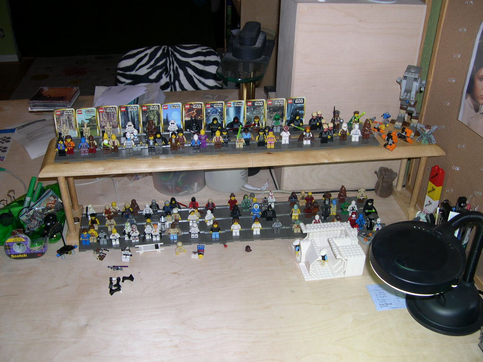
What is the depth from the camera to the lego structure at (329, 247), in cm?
117.2
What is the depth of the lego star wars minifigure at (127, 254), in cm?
117.8
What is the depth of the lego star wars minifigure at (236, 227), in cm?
126.4
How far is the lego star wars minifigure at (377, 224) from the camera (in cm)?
124.8
